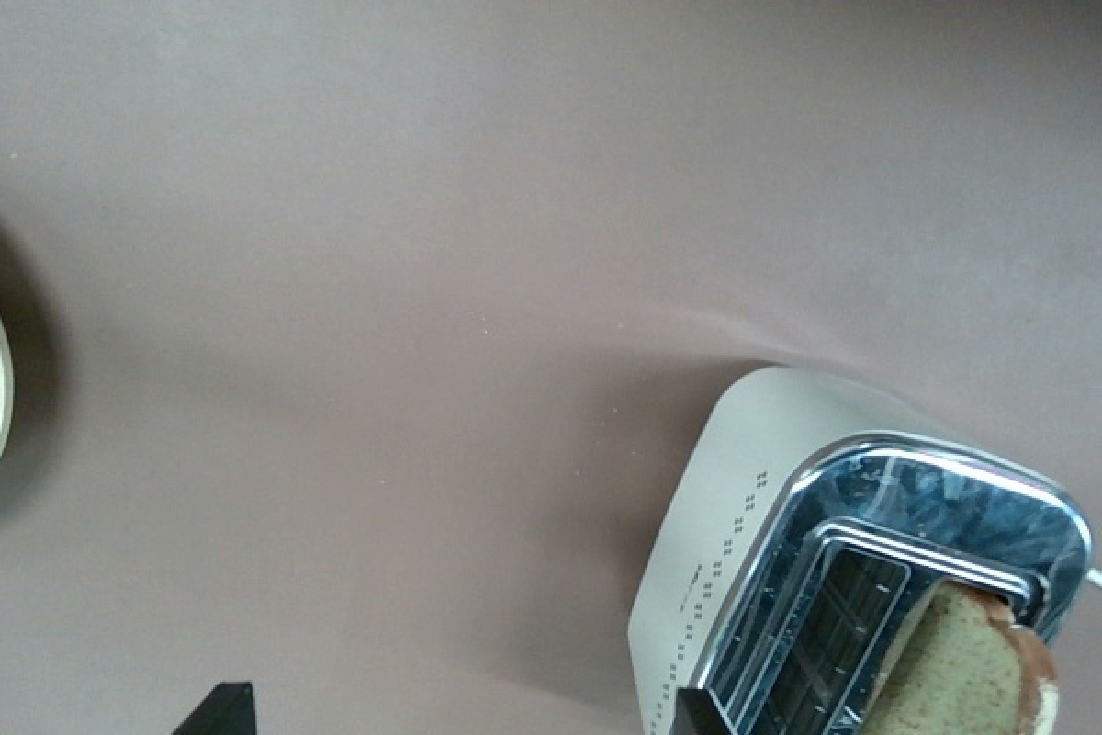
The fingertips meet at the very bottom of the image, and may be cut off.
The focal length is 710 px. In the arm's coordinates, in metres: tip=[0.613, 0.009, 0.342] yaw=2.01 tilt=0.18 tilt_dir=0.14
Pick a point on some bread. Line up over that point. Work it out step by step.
Bread: pixel (954, 702)
Going straight down, the gripper lands at: (523, 391)
Gap right in the picture ≈ 0.207 m
Gap up in the picture ≈ -0.106 m
Picture right, in the arm's axes = (cos(yaw), sin(yaw)) = (cos(2.01), sin(2.01)) = (-0.425, 0.905)
Picture up, in the arm's axes = (-sin(yaw), cos(yaw)) = (-0.905, -0.425)
Move = gap right × picture right + gap up × picture up = 0.207 × (-0.425, 0.905) + (-0.106) × (-0.905, -0.425) = (0.008, 0.232) m
Target = tip + move = (0.613, 0.009) + (0.008, 0.232) = (0.621, 0.241) m
Length of the move = √(0.008² + 0.232²) = 0.232 m
Lined up to begin with (within 0.02 m)? 0.232 ≥ 0.02, so no
